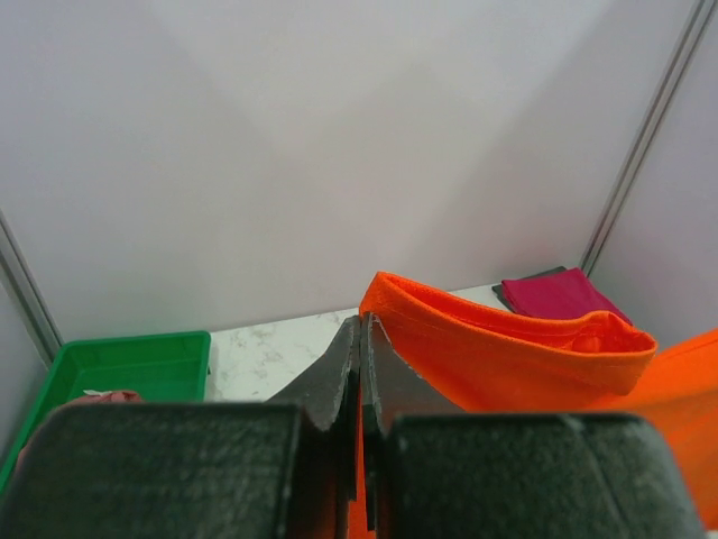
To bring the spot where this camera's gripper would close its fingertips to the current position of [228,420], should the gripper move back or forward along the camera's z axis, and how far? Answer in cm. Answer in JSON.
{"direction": "back", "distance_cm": 11.6}

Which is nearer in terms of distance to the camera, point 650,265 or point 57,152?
point 57,152

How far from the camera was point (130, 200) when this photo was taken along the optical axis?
26.77 inches

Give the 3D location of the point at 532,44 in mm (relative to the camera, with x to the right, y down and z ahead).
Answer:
(285, -387, 744)

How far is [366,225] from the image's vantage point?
2.802 ft

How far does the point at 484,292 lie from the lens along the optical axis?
1042 millimetres

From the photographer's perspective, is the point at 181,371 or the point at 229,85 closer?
the point at 229,85

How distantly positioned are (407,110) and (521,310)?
19.52 inches

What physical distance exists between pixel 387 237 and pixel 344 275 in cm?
11.8

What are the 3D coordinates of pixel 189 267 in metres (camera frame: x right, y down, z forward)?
(-0.315, -0.006, 0.783)

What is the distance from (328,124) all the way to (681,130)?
71.4cm

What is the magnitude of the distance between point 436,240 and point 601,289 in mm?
491

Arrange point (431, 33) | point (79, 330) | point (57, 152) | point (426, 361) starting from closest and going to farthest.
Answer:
point (426, 361), point (57, 152), point (431, 33), point (79, 330)

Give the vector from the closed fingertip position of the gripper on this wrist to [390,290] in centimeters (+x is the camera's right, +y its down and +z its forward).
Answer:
(1.1, -1.2, 0.4)

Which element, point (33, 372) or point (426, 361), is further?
point (33, 372)

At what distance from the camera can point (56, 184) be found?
632 mm

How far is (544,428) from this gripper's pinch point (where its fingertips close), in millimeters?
117

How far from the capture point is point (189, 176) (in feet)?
2.262

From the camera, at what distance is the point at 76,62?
55.7 cm

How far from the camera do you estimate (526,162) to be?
2.916ft

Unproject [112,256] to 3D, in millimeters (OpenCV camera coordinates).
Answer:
(-419, -24, 724)

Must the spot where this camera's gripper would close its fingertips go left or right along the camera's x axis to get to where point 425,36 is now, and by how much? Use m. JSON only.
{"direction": "right", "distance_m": 0.096}

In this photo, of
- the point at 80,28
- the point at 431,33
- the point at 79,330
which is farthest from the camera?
the point at 79,330

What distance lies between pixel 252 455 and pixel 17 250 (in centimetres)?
82.7

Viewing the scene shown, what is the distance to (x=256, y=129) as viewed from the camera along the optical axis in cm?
68.1

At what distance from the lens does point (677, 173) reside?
35.06 inches

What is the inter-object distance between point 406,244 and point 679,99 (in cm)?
61.5
